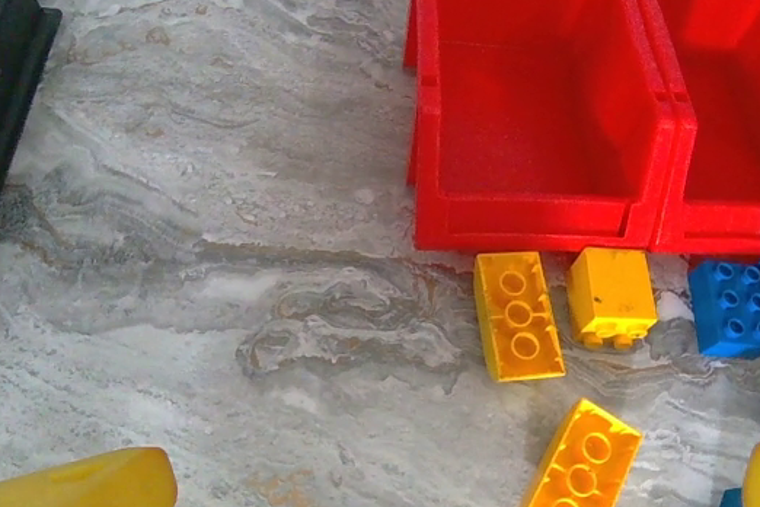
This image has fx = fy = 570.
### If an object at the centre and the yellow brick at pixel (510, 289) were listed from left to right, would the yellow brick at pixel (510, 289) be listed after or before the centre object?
after

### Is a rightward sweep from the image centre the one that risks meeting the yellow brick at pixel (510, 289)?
yes

